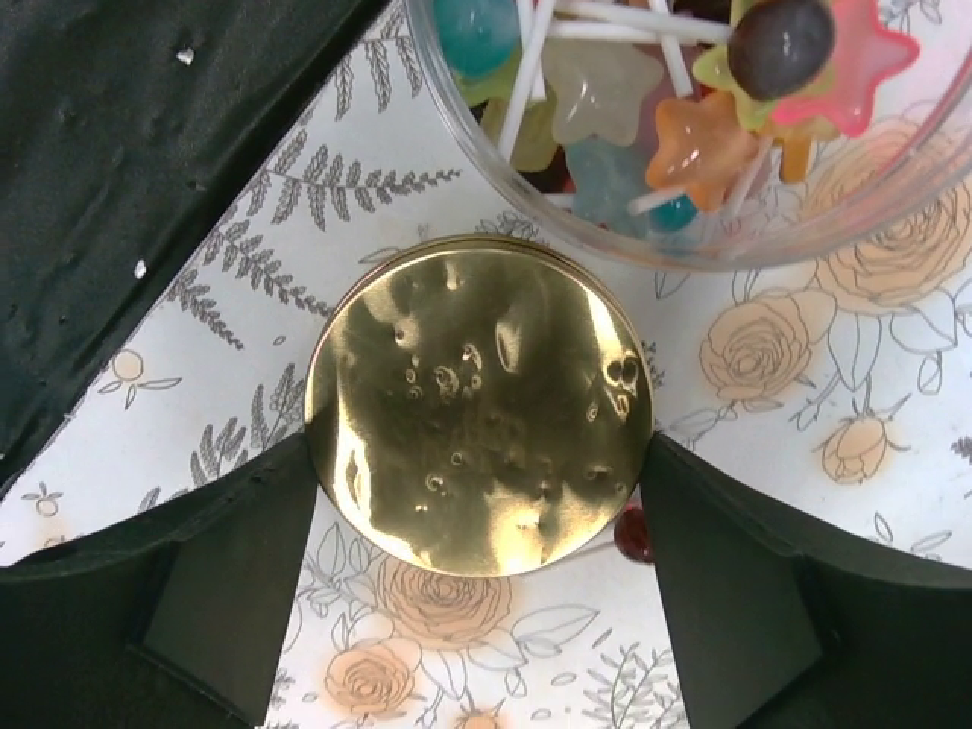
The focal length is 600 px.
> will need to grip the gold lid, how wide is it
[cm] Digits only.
7.8
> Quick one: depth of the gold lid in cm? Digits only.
13.4
